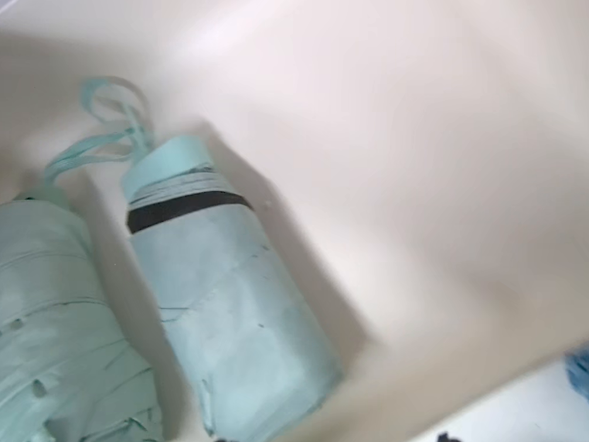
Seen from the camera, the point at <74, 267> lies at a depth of 228 mm.
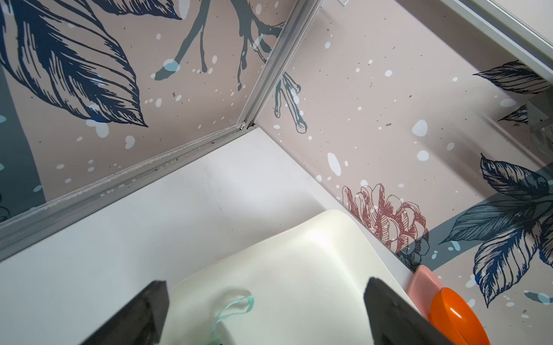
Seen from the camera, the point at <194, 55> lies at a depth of 321 mm.
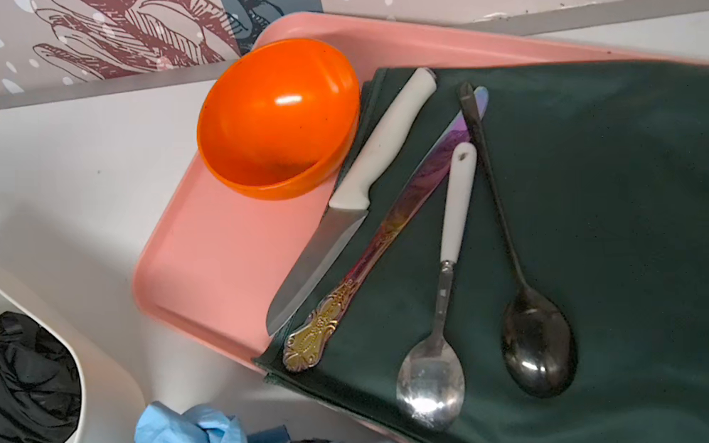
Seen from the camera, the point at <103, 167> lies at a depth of 424 mm.
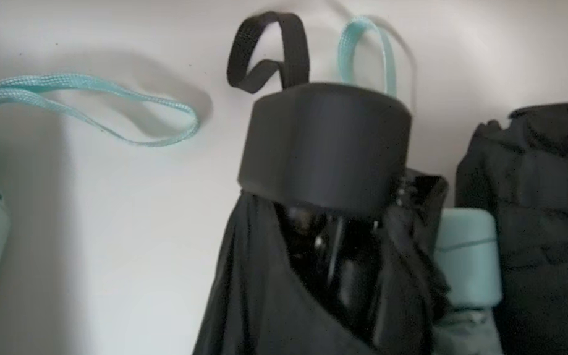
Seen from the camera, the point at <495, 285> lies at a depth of 104 mm.
